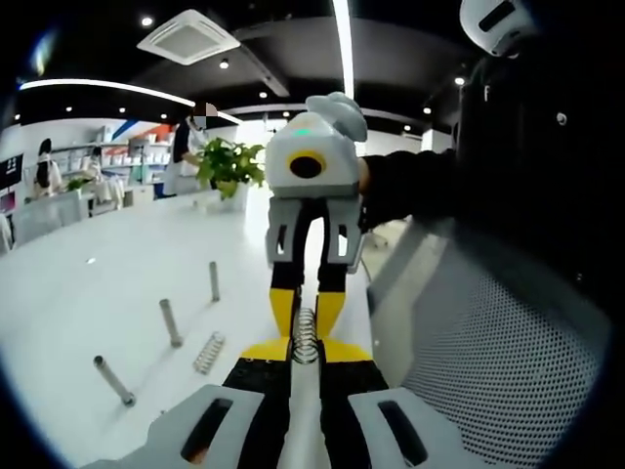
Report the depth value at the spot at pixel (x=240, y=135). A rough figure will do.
It's 4.6 m away.
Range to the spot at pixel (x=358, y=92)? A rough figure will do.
3.1 m, roughly.
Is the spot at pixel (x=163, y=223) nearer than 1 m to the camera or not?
Yep.
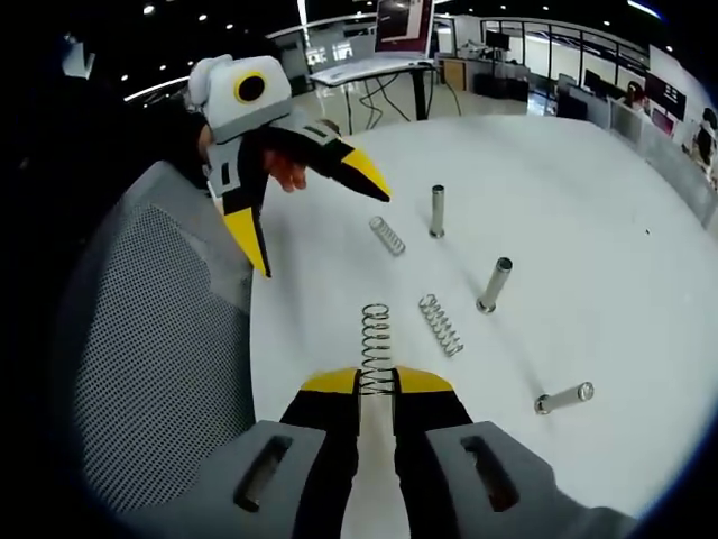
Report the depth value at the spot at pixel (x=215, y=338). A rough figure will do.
It's 0.2 m away.
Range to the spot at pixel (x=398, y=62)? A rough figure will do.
0.4 m, roughly.
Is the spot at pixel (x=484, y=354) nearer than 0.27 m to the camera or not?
Yep.
